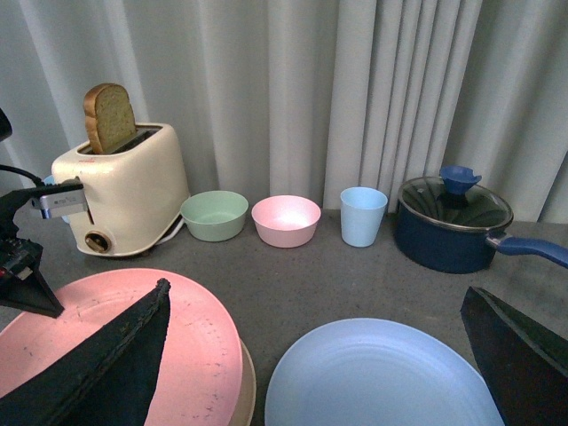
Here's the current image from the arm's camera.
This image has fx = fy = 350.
How far does the pink plate at <198, 390> sit to either side of the jaws? No need to be exact. Tell me briefly.
Answer:
86 mm to the left.
Along the approach direction, how far must the gripper still advance to reach the pink plate at <198, 390>? No need to be exact. Tell me briefly.
Answer:
Looks like 122 mm.
wrist cam: the pink plate at <198, 390> above or below the jaws' center line, how far
No need to be exact. Tell me briefly.
Answer:
Target offset 226 mm down.
